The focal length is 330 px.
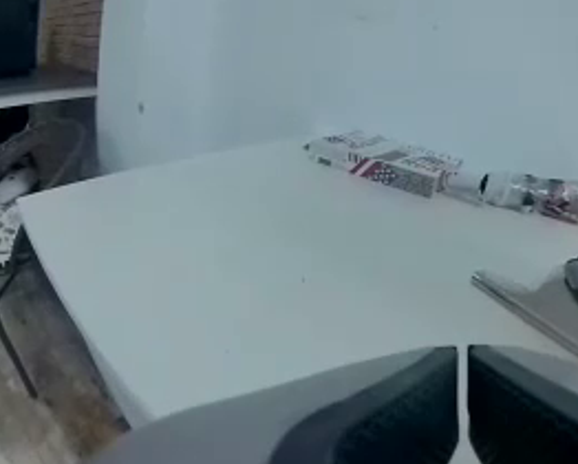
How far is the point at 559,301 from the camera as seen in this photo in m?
0.248

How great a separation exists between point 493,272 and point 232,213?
31.3 centimetres

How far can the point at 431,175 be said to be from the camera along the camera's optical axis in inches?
19.20

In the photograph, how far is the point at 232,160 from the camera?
61.5cm

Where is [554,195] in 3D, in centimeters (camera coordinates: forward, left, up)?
(41.0, -41.1, 4.8)

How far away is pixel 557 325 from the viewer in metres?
0.226

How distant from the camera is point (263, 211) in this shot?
446 mm

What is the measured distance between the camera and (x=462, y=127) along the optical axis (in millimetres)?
556

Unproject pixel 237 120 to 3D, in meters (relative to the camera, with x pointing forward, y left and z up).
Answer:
(1.006, 0.163, 0.316)

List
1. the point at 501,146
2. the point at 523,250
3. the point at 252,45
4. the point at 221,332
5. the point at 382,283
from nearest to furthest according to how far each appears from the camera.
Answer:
the point at 221,332 < the point at 382,283 < the point at 523,250 < the point at 501,146 < the point at 252,45

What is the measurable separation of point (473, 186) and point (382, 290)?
0.996 ft

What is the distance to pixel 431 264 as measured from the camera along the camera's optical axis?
0.335m

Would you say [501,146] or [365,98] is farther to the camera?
[365,98]

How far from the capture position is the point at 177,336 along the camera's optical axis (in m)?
0.262

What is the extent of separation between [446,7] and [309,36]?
0.345 m

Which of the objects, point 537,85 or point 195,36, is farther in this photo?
point 195,36

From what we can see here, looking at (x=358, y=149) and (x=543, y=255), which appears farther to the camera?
(x=358, y=149)

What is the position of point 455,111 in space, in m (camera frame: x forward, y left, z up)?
(0.554, -0.303, 0.232)

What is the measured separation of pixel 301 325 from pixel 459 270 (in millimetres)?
175

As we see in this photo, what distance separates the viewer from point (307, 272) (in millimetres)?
332

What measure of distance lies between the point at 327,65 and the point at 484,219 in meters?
0.519

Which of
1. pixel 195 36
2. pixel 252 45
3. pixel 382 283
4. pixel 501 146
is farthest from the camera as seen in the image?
pixel 195 36

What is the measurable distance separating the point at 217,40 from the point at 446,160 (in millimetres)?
791
